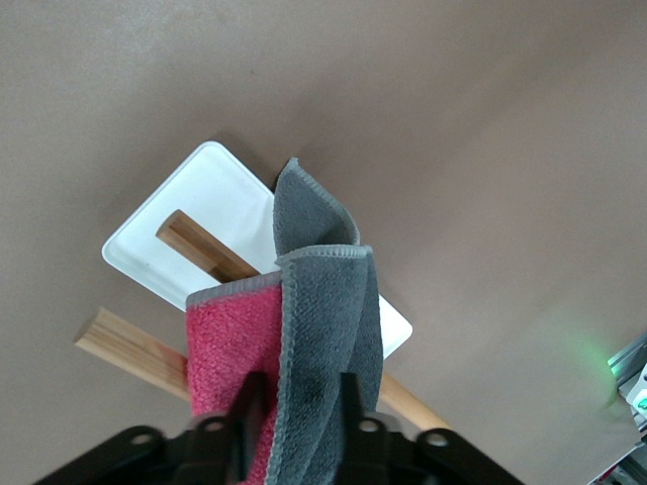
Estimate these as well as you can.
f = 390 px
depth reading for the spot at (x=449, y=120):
11 inches.
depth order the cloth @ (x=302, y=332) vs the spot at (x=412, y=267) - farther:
The spot at (x=412, y=267).
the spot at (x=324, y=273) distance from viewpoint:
6 inches.
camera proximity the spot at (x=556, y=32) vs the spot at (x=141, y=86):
The spot at (x=141, y=86).
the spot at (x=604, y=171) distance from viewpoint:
14 inches.
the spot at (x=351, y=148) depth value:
11 inches.
